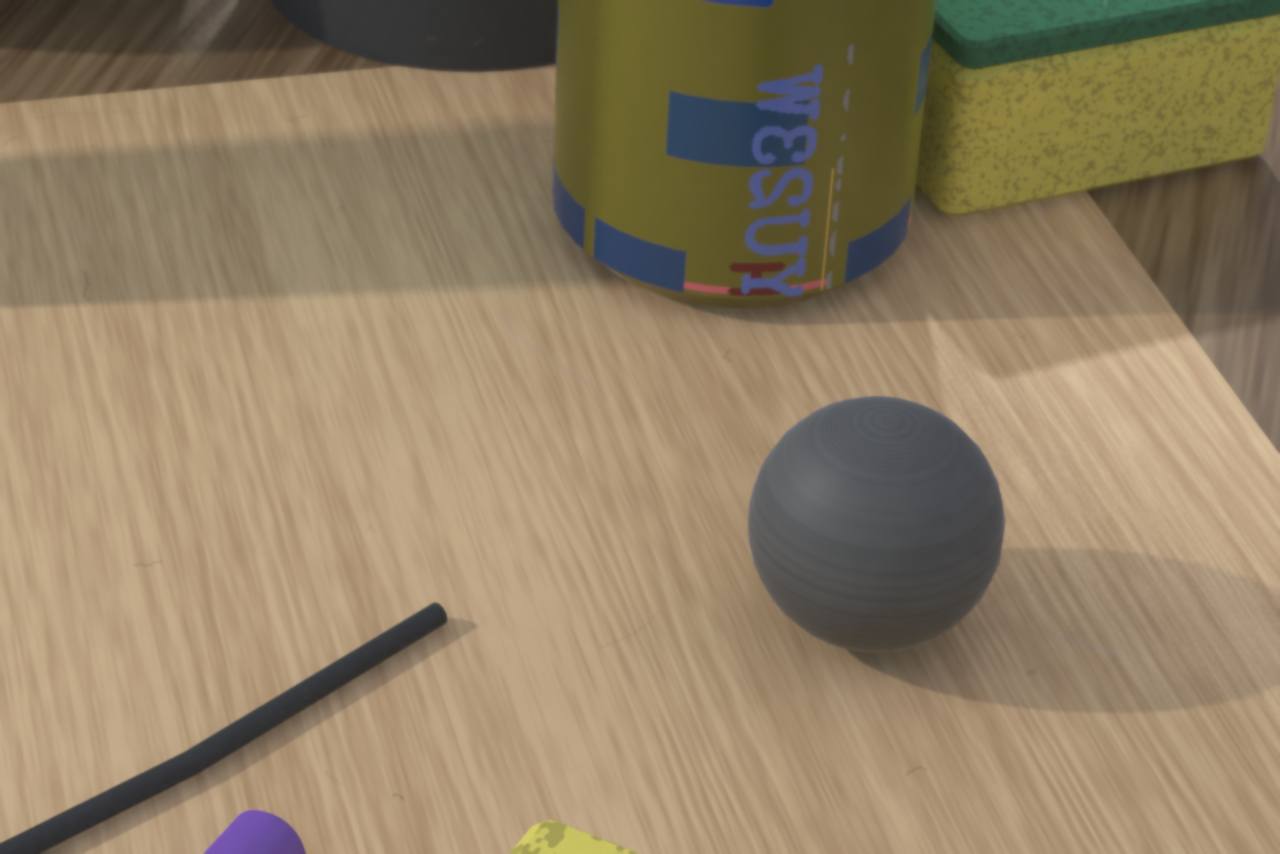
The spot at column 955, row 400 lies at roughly 53.3 cm from the camera.
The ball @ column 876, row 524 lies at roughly 45.0 cm from the camera.
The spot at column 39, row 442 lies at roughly 51.1 cm from the camera.
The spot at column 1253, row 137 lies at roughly 60.0 cm from the camera.
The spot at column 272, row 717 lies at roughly 45.3 cm from the camera.
